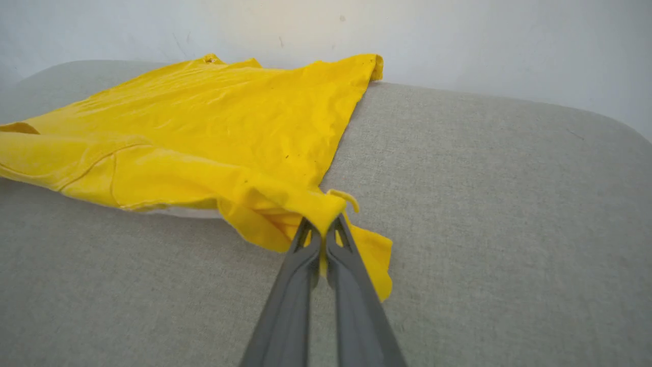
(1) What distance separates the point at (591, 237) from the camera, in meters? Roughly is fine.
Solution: 0.19 meters
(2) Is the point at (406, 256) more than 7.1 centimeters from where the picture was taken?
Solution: yes
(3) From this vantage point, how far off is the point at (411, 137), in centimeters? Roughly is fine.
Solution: 27 centimeters
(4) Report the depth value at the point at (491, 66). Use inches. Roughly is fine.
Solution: 16 inches
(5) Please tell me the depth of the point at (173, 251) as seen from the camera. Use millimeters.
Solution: 180 millimeters
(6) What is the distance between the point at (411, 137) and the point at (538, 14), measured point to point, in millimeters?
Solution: 304 millimeters
